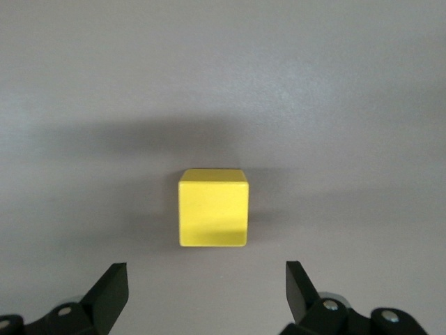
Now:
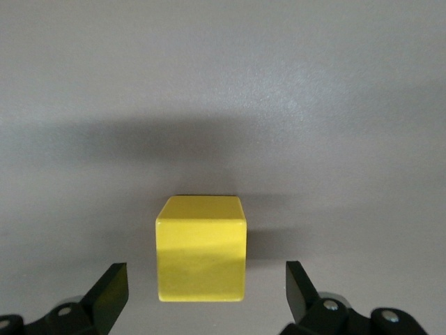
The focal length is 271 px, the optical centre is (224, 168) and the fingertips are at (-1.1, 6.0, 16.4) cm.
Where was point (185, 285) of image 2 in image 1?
[201, 233]
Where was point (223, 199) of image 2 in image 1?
[229, 171]
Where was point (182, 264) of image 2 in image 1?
[199, 216]
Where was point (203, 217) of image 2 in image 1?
[215, 180]
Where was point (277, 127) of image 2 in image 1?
[273, 113]
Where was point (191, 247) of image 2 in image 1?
[206, 203]
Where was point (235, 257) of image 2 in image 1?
[239, 211]
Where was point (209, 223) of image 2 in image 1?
[220, 184]
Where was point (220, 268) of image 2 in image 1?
[228, 220]
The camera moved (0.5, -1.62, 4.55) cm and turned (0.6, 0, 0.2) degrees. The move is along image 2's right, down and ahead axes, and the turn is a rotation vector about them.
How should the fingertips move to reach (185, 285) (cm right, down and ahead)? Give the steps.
Match in image 1: (201, 233)
Lens distortion: small
With the camera's turn undone = (201, 233) rotated by (-0.6, 0, -0.2) degrees = (201, 236)
Shift in y = 236 - 285 = -49 px
Pixels from centre = 236 - 168 = 68 px
Depth = (focal length * move down - pixels from centre * move ahead) / shift = (271 * (-1.62) - 68 * 4.55) / (-49) = (-439.02 - 309.4) / (-49) = -748.42 / (-49) = 15.3 cm
Right of the camera = (x - centre x) * depth / focal length = (185 - 224) * 15.3 / 271 = -2.2 cm
Down from the camera = (y - centre y) * depth / focal length = (285 - 168) * 15.3 / 271 = 6.6 cm
Offset = (right, down, depth) - fingertips = (-2.2, 6.6, 15.3) - (-1.1, 6.0, 16.4) = (-1.1, 0.6, -1.1) cm
Between the fingers? yes
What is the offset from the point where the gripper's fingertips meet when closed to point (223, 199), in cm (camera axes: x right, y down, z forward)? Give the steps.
Match in image 1: (229, 171)
Lens distortion: small
With the camera's turn undone = (229, 171) rotated by (-0.6, 0, -0.2) degrees = (229, 174)
Shift in y = 174 - 199 = -25 px
Pixels from centre = 174 - 168 = 6 px
Depth = (focal length * move down - pixels from centre * move ahead) / shift = (271 * (-1.62) - 6 * 4.55) / (-25) = (-439.02 - 27.3) / (-25) = -466.32 / (-25) = 18.7 cm
Right of the camera = (x - centre x) * depth / focal length = (223 - 224) * 18.7 / 271 = -0.1 cm
Down from the camera = (y - centre y) * depth / focal length = (199 - 168) * 18.7 / 271 = 2.1 cm
Offset = (right, down, depth) - fingertips = (-0.1, 2.1, 18.7) - (-1.1, 6.0, 16.4) = (1.0, -3.9, 2.3) cm
Between the fingers? no
